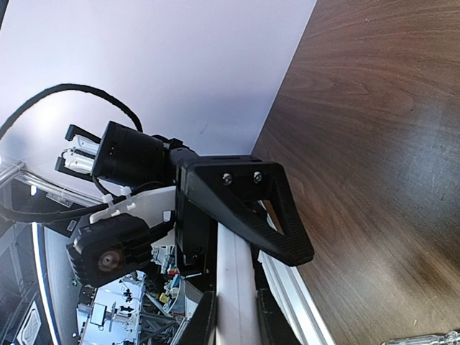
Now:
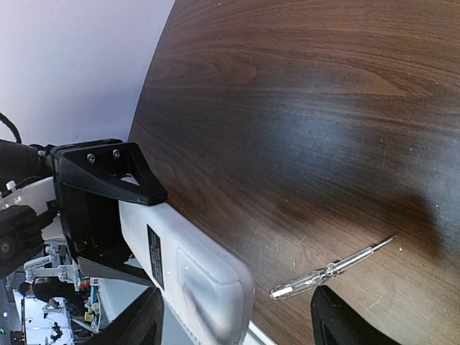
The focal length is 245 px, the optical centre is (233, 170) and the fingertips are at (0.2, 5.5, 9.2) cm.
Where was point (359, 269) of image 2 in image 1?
out of view
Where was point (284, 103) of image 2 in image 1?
[443, 145]
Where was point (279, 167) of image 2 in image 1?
[427, 214]
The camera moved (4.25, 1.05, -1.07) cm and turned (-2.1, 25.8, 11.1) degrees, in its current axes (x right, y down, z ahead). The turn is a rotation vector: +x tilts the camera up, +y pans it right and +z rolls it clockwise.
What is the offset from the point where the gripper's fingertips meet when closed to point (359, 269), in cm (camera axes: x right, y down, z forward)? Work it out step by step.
Match in image 1: out of view, so can't triangulate
Depth by eye ~ 16.9 cm
Right of the camera ~ 10.2 cm
Down from the camera ~ 8.0 cm
From the fingertips = (right, down, depth) - fingertips = (10.2, 8.0, 16.9) - (0.2, 5.5, 9.2) = (10.0, 2.5, 7.7) cm
Would closing now pinch that exact spot? no
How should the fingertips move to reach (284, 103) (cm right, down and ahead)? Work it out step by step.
Match in image 1: (443, 145)
Lens distortion: too large to triangulate
Depth by eye ~ 24.8 cm
Right of the camera ~ 5.4 cm
Down from the camera ~ -7.1 cm
From the fingertips = (right, down, depth) - fingertips = (5.4, -7.1, 24.8) - (0.2, 5.5, 9.2) = (5.2, -12.6, 15.6) cm
Would closing now pinch that exact spot? no
